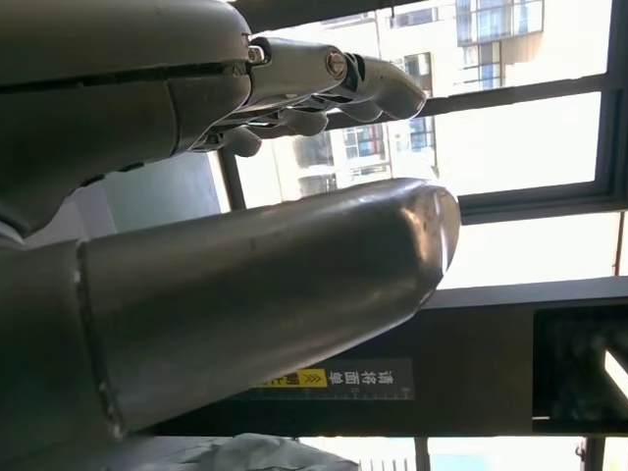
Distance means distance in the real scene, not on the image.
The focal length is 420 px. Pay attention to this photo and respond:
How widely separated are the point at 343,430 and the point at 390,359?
0.347ft

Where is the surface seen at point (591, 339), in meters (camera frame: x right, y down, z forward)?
(0.238, 0.089, 0.364)

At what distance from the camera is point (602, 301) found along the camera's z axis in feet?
1.159

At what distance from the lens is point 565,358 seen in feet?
1.229

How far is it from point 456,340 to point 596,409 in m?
0.139

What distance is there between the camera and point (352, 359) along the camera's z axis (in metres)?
0.421

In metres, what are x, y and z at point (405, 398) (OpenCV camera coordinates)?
(0.092, 0.164, 0.423)

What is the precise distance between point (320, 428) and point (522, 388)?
0.686ft

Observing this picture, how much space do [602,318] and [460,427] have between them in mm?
168

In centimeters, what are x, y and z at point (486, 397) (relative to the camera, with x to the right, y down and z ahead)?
(16.4, 15.5, 40.3)

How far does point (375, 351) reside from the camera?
41.2cm

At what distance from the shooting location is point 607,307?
354 millimetres

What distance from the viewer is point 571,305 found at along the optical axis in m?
0.359

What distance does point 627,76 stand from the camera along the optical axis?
1.925 meters

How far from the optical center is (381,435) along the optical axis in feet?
1.461

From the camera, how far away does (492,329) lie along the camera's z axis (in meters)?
0.380

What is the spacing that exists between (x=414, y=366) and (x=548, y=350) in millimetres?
118

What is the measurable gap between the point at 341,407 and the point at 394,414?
5.5 cm
